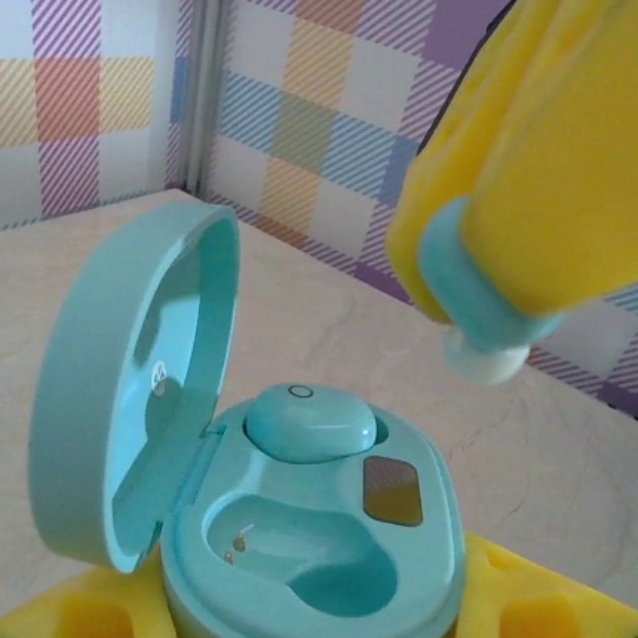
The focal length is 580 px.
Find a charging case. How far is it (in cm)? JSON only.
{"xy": [301, 511], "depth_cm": 7.9}
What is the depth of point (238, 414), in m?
0.10
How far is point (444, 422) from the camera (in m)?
0.54
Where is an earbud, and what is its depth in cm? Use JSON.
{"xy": [298, 422], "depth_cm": 9.0}
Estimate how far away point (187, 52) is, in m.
0.78
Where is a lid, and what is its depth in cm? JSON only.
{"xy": [144, 279], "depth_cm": 6.0}
